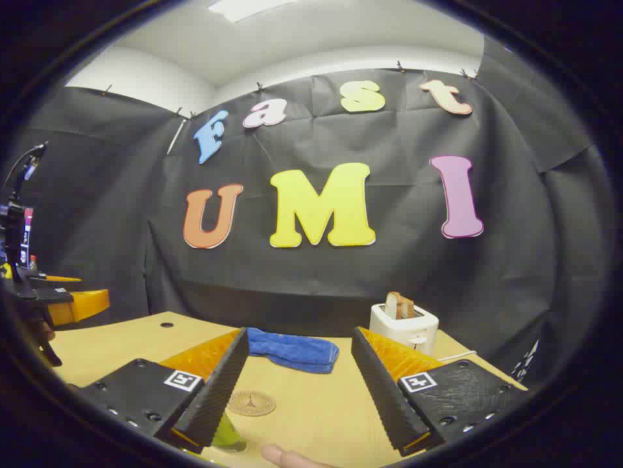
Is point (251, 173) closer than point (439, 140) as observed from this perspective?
No

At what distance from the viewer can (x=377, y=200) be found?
604 millimetres

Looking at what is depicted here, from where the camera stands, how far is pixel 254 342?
1.722ft

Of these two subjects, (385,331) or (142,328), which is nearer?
(385,331)

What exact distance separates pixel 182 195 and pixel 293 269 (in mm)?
761

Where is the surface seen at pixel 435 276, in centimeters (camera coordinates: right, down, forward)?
(35.7, 13.5, 51.3)

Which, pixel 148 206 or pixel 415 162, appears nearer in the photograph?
pixel 415 162

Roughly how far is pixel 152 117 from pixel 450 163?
1734 mm

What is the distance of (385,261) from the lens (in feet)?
1.852

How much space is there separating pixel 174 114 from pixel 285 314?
5.529 ft

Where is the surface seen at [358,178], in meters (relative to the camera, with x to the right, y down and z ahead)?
(0.152, -0.203, 0.641)

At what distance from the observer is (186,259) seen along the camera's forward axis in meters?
0.799

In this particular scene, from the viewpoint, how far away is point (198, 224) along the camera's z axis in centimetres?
82.6

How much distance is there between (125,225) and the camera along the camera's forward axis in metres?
0.785

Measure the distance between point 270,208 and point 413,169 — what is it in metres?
0.511

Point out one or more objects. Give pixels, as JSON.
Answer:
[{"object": "round wooden coaster", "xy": [251, 403]}]

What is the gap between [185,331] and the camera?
571 millimetres

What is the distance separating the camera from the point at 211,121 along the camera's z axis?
3.336 feet
